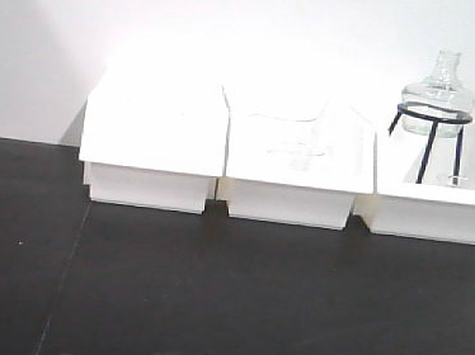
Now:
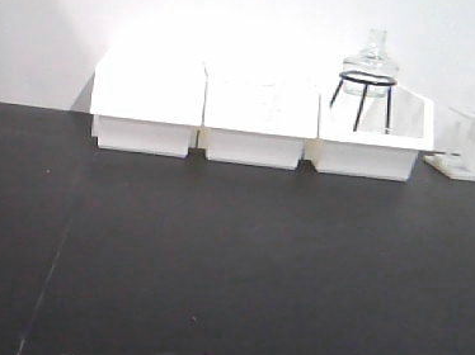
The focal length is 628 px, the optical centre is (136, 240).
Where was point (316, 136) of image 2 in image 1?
[372, 191]
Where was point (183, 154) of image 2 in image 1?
[199, 209]
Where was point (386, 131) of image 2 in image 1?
[457, 180]
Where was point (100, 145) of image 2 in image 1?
[93, 197]
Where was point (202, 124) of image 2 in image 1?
[223, 174]
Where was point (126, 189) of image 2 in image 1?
[124, 272]
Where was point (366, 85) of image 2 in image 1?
[433, 122]
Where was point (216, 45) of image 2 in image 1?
[238, 65]
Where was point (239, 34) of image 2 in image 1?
[266, 53]
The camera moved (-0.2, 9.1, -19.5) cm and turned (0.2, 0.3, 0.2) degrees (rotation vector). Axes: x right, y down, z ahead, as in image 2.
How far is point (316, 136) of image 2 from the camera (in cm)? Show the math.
Same point in image 1: (372, 191)
Lens distortion: small
Without the rotation = (372, 191) rotated by (-0.2, -0.3, -0.2) degrees = (368, 192)
Parallax in y = 192 - 136 = 56 px
Pixels from centre = 192 - 240 = -48 px
Depth = (focal length * move down - pixels from centre * move ahead) / parallax = (628 * 9.1 - (-48) * (-19.5)) / 56 = (5714.8 - 936) / 56 = 4778.8 / 56 = 85.3 cm
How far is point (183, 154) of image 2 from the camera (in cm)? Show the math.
Same point in image 1: (199, 209)
Lens distortion: small
Without the rotation = (199, 209) rotated by (-0.2, -0.3, -0.2) degrees = (196, 211)
Parallax in y = 211 - 154 = 57 px
Pixels from centre = 211 - 240 = -29 px
Depth = (focal length * move down - pixels from centre * move ahead) / parallax = (628 * 9.1 - (-29) * (-19.5)) / 57 = (5714.8 - 565.5) / 57 = 5149.3 / 57 = 90.3 cm
